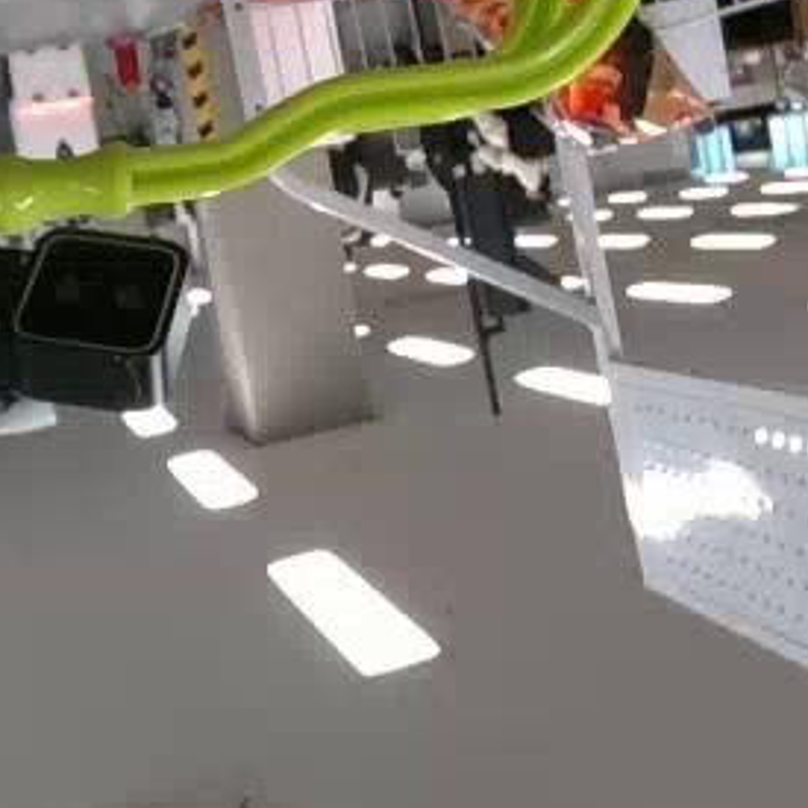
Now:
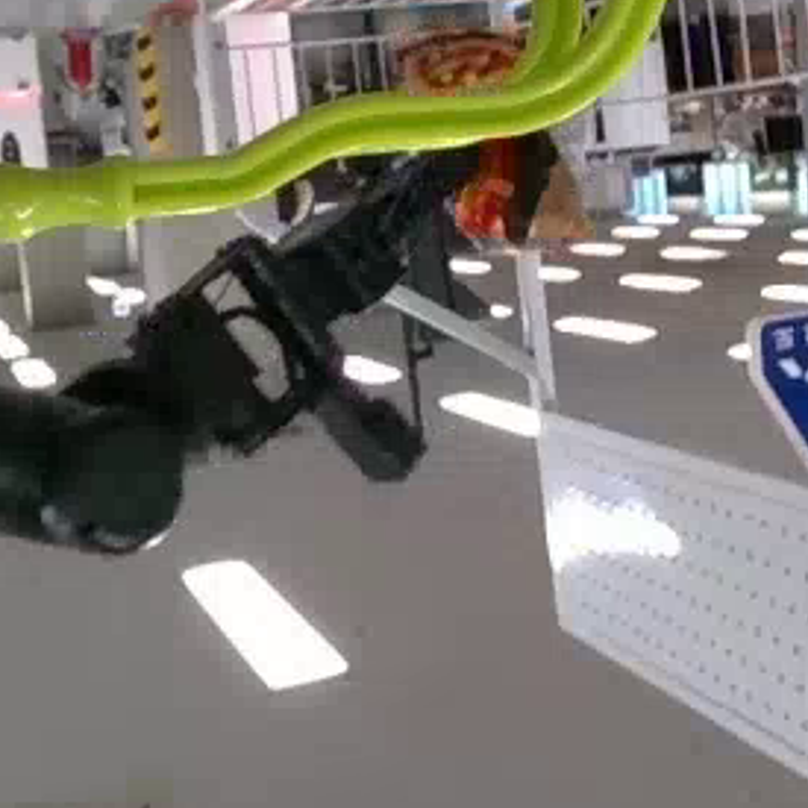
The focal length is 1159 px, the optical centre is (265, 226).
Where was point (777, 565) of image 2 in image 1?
out of view
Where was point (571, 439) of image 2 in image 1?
[643, 389]
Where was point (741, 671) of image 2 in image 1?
out of view
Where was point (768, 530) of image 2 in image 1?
out of view
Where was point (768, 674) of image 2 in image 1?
out of view
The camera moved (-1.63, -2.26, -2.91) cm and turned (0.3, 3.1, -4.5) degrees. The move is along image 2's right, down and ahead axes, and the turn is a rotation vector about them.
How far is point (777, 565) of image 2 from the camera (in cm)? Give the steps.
In image 1: out of view, so can't triangulate
Depth ≈ 70.9 cm
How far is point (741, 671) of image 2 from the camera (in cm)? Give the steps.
In image 1: out of view, so can't triangulate
Depth ≈ 75.3 cm
